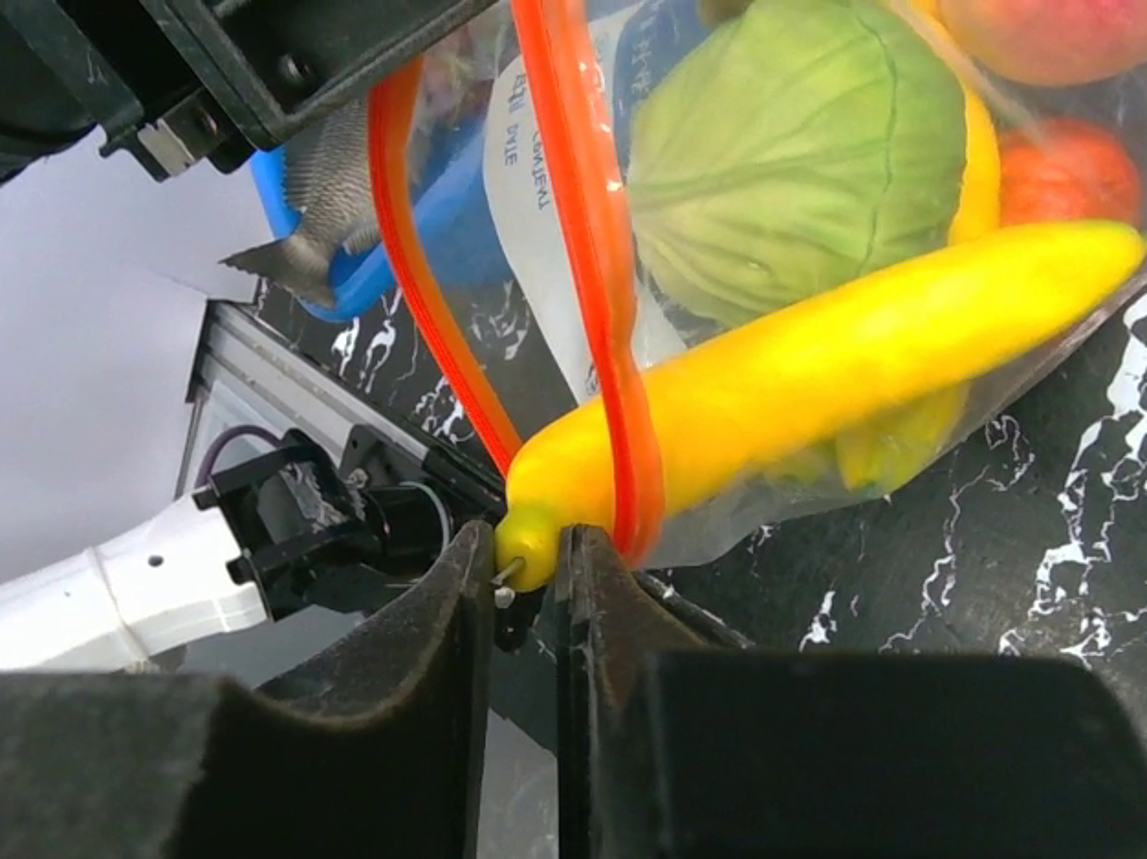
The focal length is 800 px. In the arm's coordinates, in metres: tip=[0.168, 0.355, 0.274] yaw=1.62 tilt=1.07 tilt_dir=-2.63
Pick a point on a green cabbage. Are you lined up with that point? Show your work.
Green cabbage: at (797, 160)
Where the gripper would land if it went straight down: (557, 536)
Gap right in the image ≈ 0.019 m
Gap up in the image ≈ 0.093 m
Image right, in the arm's axes = (cos(yaw), sin(yaw)) = (cos(1.62), sin(1.62)) = (-0.049, 0.999)
Image up, in the arm's axes = (-sin(yaw), cos(yaw)) = (-0.999, -0.049)
Move = gap right × image right + gap up × image up = 0.019 × (-0.049, 0.999) + 0.093 × (-0.999, -0.049) = (-0.094, 0.014) m
New position = tip + move = (0.168, 0.355) + (-0.094, 0.014) = (0.074, 0.369) m
Length of the move = √((-0.094)² + 0.014²) = 0.095 m
Lined up (within 0.02 m)? 0.095 ≥ 0.02, so no
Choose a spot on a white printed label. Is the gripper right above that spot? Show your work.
White printed label: at (523, 206)
Where the gripper would land if it went straight down: (557, 536)
Gap right in the image ≈ -0.056 m
Gap up in the image ≈ 0.090 m
Image right, in the arm's axes = (cos(yaw), sin(yaw)) = (cos(1.62), sin(1.62)) = (-0.049, 0.999)
Image up, in the arm's axes = (-sin(yaw), cos(yaw)) = (-0.999, -0.049)
Move = gap right × image right + gap up × image up = -0.056 × (-0.049, 0.999) + 0.090 × (-0.999, -0.049) = (-0.087, -0.060) m
New position = tip + move = (0.168, 0.355) + (-0.087, -0.060) = (0.081, 0.295) m
Length of the move = √((-0.087)² + (-0.060)²) = 0.106 m
Lined up (within 0.02 m)? 0.106 ≥ 0.02, so no
